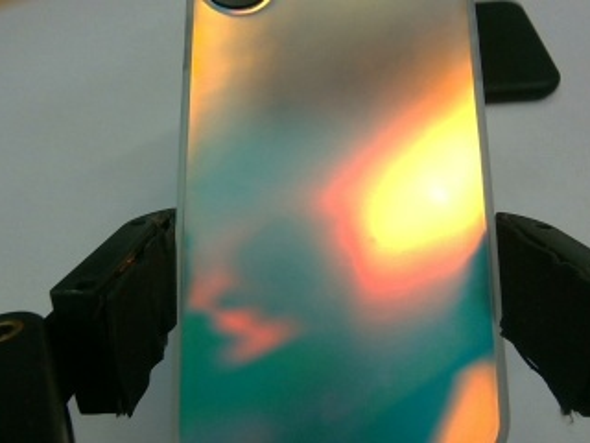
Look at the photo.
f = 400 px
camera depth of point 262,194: 81 millimetres.
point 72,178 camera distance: 206 millimetres.
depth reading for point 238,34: 87 millimetres.
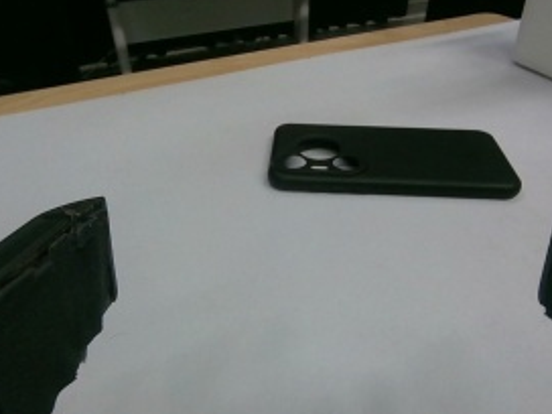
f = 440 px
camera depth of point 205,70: 504 millimetres.
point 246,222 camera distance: 264 millimetres.
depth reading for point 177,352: 196 millimetres.
